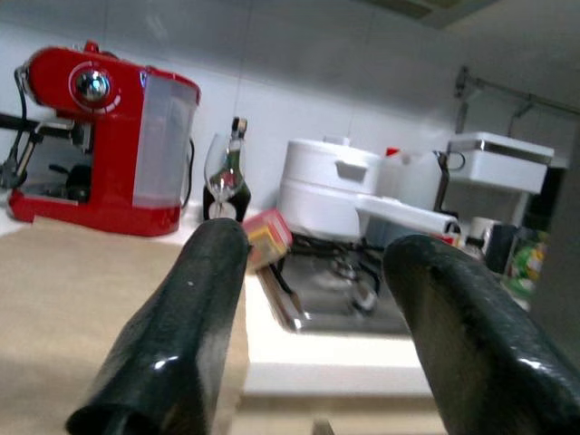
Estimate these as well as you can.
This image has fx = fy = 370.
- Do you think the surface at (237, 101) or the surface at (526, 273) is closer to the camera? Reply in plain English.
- That's the surface at (526, 273).
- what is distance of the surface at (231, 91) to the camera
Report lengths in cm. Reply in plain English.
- The camera is 81.6 cm from the surface at (231, 91).
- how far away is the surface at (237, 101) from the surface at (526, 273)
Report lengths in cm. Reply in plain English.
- Roughly 67.9 cm.
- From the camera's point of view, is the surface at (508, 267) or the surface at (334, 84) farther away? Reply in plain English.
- I'd go with the surface at (334, 84).
